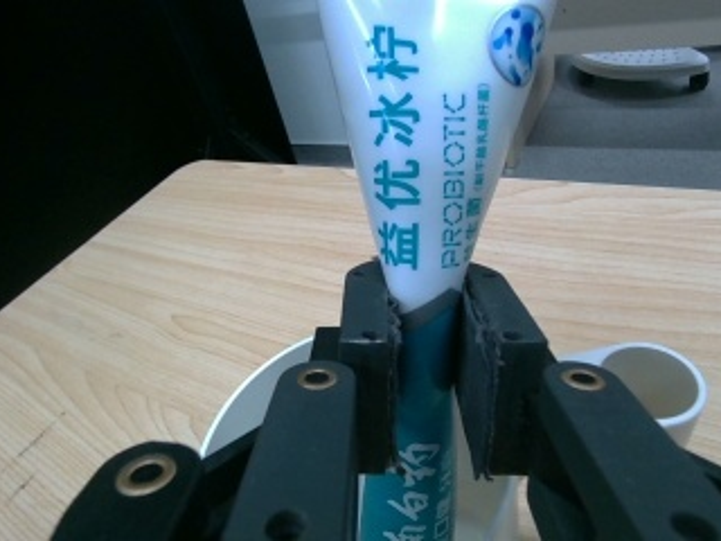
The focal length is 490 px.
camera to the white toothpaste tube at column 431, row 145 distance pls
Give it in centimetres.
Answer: It's roughly 7.9 centimetres from the lens.
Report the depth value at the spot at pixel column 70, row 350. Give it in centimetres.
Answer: It's about 32.4 centimetres away.
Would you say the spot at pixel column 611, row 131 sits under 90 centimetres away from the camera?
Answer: no
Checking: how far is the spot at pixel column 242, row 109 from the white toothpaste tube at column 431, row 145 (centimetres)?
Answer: 139.6 centimetres
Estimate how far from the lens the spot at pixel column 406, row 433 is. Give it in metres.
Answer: Roughly 0.092 metres.
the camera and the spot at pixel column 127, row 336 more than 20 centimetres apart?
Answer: yes
